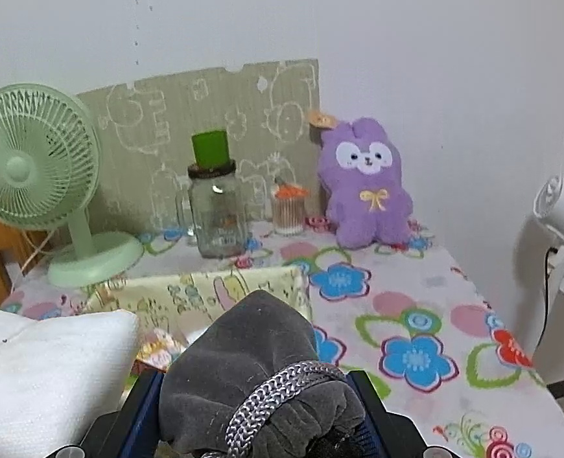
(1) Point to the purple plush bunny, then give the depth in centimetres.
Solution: (364,186), 58.5 centimetres
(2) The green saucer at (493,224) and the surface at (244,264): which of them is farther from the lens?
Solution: not in this picture
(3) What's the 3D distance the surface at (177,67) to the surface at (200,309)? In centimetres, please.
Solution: 44.4 centimetres
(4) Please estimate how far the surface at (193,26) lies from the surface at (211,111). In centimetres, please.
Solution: 15.1 centimetres
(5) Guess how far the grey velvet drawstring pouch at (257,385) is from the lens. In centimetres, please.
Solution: 8.9 centimetres
